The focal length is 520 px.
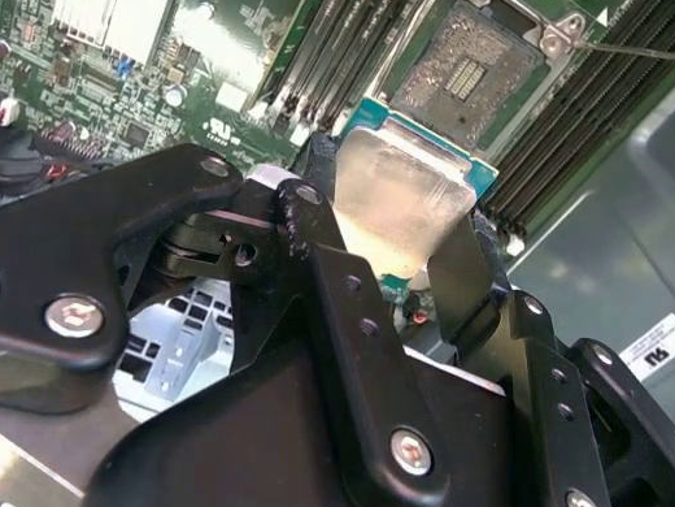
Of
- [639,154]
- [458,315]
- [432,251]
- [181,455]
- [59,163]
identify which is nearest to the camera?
[181,455]

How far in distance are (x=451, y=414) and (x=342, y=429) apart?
0.024 meters

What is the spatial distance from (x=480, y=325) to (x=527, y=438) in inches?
1.77

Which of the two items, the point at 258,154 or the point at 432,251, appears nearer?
the point at 432,251

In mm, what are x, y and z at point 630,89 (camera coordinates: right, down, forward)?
(143, -80, 241)

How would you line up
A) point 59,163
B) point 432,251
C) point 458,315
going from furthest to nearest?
1. point 59,163
2. point 432,251
3. point 458,315

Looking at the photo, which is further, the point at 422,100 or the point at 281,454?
the point at 422,100

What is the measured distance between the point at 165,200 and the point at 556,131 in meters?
0.226

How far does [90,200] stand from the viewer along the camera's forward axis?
7.9cm

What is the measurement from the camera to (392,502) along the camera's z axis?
0.189ft

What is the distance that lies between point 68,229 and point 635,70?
25.7cm

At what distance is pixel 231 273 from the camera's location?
0.350 feet

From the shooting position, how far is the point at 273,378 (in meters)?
0.072

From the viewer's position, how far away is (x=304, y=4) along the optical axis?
8.71 inches

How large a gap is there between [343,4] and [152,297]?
18.2cm

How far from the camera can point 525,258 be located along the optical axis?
300 mm

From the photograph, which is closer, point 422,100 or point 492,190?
point 422,100

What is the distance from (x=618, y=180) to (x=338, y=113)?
14.7 cm

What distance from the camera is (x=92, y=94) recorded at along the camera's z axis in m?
0.262

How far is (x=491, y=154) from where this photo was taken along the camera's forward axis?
267mm

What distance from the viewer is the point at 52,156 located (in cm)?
27.9

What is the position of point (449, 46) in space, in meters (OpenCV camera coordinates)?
(0.052, -0.097, 0.234)

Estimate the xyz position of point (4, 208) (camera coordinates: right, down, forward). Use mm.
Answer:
(-45, -6, 70)
